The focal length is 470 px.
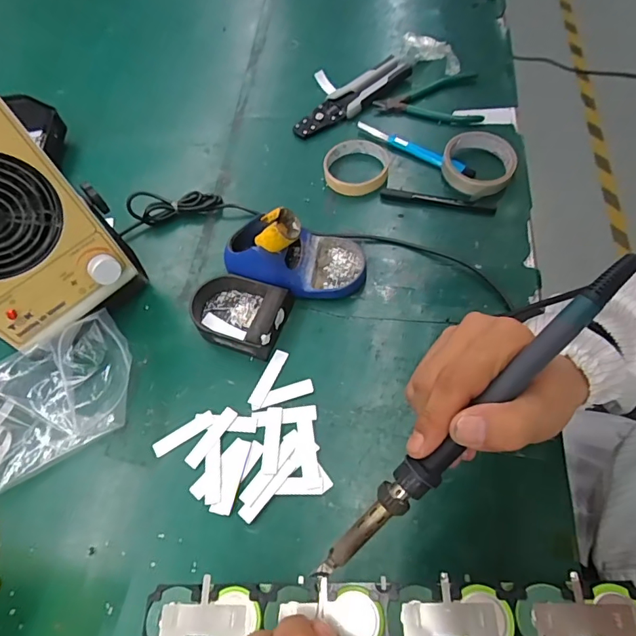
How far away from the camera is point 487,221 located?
0.549 m

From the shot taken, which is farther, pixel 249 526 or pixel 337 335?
pixel 337 335

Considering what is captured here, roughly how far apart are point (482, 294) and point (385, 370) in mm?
138

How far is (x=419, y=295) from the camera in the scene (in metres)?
0.509

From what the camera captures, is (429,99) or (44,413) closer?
(44,413)

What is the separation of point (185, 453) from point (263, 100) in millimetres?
505

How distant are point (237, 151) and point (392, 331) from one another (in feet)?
1.108

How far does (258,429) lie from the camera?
0.456 metres

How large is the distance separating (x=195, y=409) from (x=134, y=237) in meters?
0.252

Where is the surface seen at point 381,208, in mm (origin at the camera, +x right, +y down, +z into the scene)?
(80, -136, 579)

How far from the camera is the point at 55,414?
17.03 inches

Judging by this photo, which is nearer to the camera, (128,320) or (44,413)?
(44,413)

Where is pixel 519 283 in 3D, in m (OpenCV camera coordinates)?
(0.220, -0.038, 0.508)

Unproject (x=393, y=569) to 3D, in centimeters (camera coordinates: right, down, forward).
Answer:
(6.2, 20.8, 38.5)

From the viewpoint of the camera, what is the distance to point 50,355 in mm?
454

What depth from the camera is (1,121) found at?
1.173ft

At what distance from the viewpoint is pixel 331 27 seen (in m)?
0.728

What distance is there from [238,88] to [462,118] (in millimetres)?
332

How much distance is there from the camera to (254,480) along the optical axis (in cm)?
43.0

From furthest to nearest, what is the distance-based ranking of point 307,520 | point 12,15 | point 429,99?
point 12,15
point 429,99
point 307,520

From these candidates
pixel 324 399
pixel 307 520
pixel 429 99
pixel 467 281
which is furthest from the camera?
pixel 429 99

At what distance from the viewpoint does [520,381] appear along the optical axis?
0.243 m

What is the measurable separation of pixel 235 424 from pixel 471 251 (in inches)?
12.71
